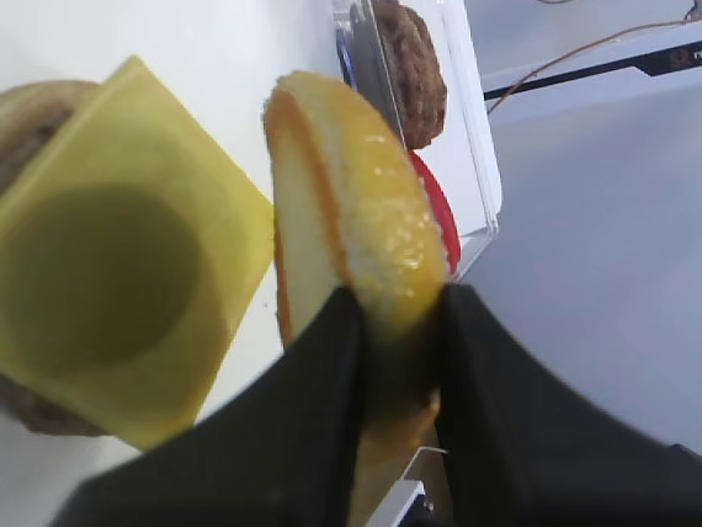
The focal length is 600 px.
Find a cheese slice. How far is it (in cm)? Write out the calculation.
Location: (138, 233)
Edges: (48, 398), (197, 124)
Apparent size = sqrt((197 - 48)**2 + (398 - 124)**2) = 312 px
Real size ~ 8.9 cm
Depth = focal length * real size / apparent size = 600 * 8.9 / 312 = 17.1 cm
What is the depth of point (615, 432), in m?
0.067
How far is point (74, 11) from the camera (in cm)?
20.1
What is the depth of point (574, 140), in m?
1.698
